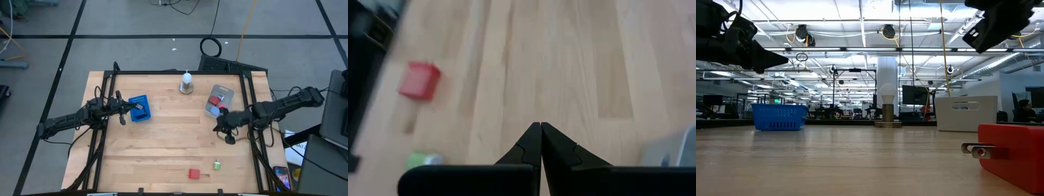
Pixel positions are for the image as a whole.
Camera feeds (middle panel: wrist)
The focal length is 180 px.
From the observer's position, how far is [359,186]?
256 mm

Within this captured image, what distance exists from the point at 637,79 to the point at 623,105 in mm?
49

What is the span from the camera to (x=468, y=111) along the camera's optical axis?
278mm

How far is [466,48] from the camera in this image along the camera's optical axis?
0.32 metres

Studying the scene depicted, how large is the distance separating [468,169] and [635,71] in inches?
12.09

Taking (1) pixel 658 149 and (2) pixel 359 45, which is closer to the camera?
(1) pixel 658 149

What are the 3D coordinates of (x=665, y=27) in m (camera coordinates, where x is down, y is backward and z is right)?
(-0.124, -0.295, 0.240)

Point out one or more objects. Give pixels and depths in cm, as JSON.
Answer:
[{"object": "red block", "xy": [419, 80], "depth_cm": 27.6}]

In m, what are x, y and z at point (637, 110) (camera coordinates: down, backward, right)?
(0.014, -0.251, 0.164)

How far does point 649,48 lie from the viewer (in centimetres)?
28.4

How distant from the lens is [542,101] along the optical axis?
0.27m

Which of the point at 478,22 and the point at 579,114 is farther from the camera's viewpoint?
the point at 478,22

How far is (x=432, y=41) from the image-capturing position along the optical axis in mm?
338

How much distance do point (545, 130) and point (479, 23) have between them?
316 millimetres

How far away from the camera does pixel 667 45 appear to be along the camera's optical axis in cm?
28.2

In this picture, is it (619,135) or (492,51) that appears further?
(492,51)

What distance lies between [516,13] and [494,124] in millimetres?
221

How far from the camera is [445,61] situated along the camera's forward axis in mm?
318
